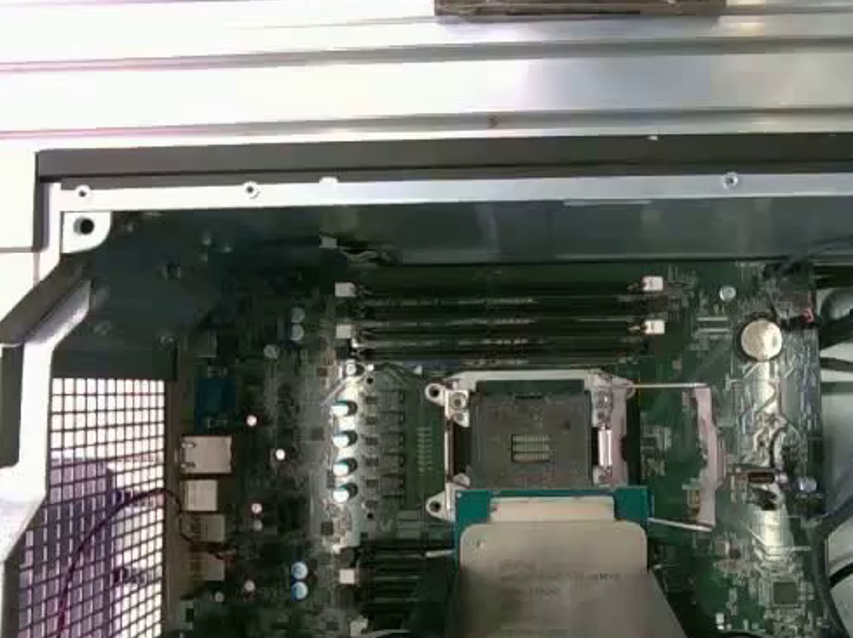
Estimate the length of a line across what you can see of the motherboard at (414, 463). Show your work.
Actual size ≈ 30.0 cm
Edges: (183, 466), (819, 459)
Size in the image = √((819 - 183)² + (466 - 459)²) = 636 px
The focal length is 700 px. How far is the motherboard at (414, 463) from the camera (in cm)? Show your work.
Depth = focal length · actual size / size in the image = 700 · 30.0 / 636 = 33.0 cm
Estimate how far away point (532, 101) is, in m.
0.375
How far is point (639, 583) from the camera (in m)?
0.159
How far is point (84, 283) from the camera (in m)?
0.216
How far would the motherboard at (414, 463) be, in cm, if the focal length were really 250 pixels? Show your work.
Depth = focal length · actual size / size in the image = 250 · 30.0 / 636 = 11.8 cm
